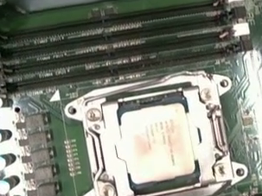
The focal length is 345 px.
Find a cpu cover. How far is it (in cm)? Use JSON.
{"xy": [106, 140], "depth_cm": 20.2}
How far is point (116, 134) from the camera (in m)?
0.202
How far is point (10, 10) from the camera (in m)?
0.204
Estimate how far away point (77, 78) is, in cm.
20.7
